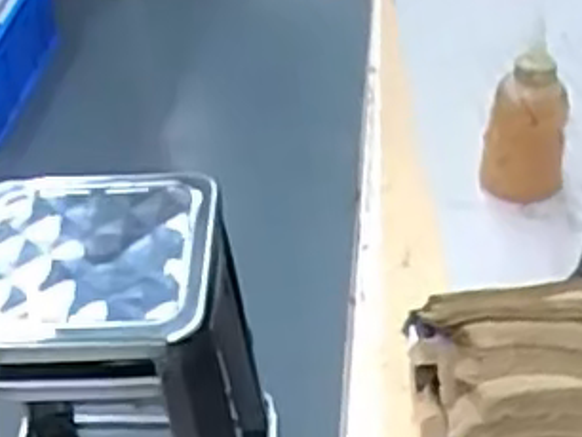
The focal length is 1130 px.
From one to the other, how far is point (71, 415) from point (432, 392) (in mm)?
1006

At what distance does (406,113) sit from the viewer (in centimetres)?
95.5

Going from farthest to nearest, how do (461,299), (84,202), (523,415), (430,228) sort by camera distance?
(84,202) → (430,228) → (461,299) → (523,415)

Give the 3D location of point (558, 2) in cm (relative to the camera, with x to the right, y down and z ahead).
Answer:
(25.8, -20.9, 110.2)

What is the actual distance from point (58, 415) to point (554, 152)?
0.985 metres

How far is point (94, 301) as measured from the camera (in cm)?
111.7

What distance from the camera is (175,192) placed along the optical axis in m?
1.258

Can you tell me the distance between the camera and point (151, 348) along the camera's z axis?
3.654ft

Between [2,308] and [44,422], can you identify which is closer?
[2,308]

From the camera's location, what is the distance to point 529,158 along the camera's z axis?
2.942 feet

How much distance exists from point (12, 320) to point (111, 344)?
0.114m

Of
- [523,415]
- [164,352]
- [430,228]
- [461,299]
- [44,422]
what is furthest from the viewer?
[44,422]

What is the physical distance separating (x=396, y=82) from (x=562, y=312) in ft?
1.241

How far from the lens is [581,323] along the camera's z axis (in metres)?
0.718

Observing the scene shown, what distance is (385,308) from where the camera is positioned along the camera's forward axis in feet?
2.666

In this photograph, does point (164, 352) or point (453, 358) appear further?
point (164, 352)

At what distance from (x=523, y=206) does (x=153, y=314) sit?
410mm

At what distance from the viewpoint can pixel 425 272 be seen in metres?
0.820

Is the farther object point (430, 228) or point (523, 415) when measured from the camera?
point (430, 228)

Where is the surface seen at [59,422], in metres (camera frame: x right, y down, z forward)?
(-0.341, 0.302, 1.656)

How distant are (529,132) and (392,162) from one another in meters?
0.125

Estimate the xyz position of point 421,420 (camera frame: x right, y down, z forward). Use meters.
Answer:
(0.086, 0.133, 0.741)

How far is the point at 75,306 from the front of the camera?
115.7 cm
